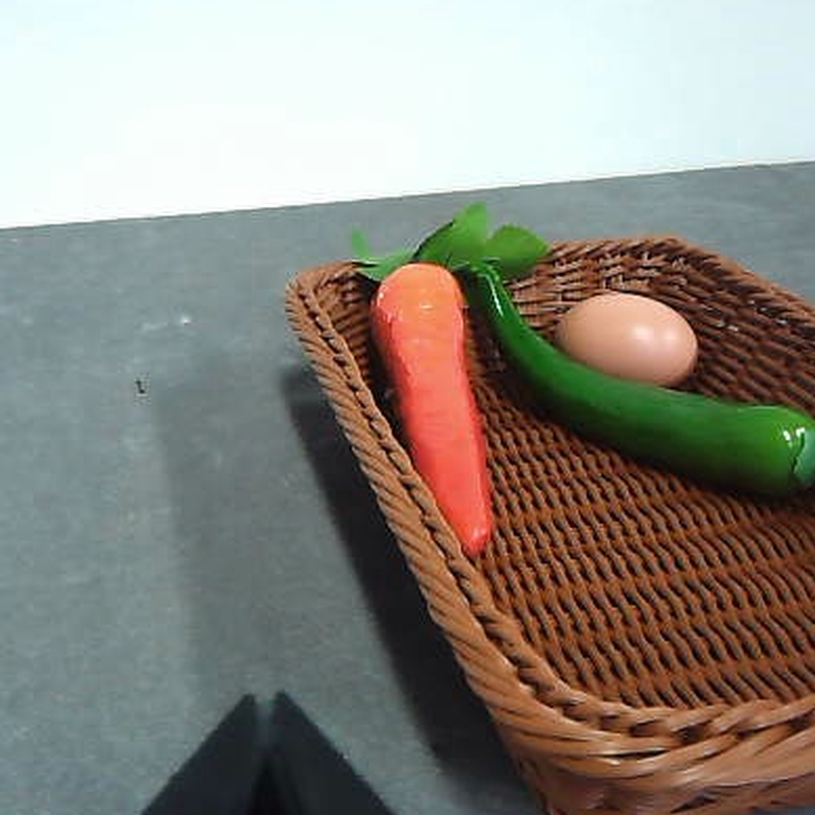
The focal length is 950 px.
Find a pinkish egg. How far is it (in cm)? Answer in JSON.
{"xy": [627, 336], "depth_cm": 40.3}
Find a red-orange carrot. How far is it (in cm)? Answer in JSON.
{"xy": [434, 397], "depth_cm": 35.7}
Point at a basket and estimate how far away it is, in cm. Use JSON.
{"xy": [671, 744], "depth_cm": 19.2}
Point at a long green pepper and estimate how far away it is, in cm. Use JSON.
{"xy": [650, 417], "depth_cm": 36.8}
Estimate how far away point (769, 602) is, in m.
0.31
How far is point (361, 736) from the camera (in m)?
0.28
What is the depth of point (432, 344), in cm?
37.3
